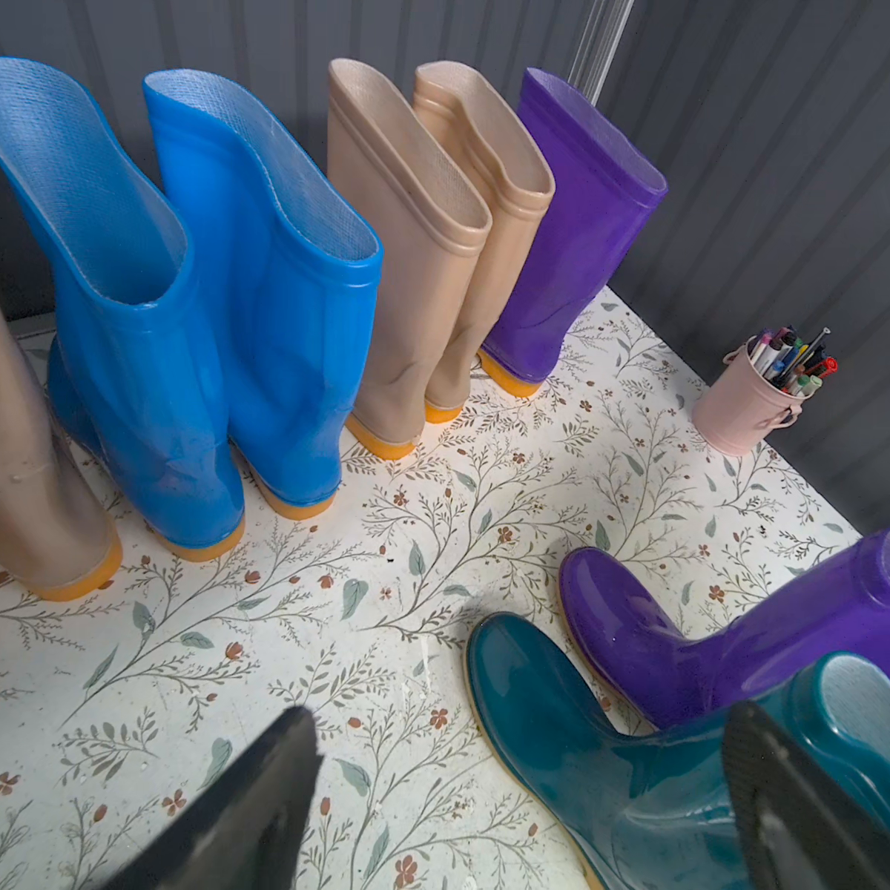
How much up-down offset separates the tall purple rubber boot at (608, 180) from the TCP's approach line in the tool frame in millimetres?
84 mm up
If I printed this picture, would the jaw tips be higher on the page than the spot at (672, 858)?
yes
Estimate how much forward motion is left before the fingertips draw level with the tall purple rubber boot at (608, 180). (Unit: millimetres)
377 mm
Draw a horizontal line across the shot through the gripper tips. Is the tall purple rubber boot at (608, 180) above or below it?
above
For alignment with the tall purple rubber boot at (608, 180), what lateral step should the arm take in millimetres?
73 mm right
